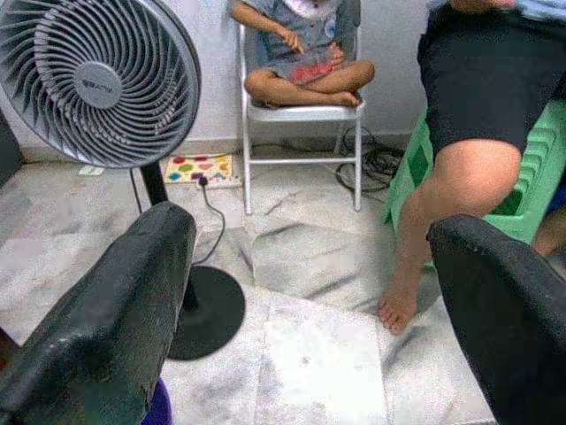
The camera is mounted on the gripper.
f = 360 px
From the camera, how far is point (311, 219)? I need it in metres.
About 1.258 metres.
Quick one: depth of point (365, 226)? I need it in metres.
About 1.233 metres.
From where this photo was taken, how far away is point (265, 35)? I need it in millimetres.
About 1115 millimetres.
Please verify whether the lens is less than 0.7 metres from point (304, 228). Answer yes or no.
No.
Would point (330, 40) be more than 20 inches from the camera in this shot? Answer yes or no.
Yes.
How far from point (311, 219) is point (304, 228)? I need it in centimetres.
About 5.6 centimetres.
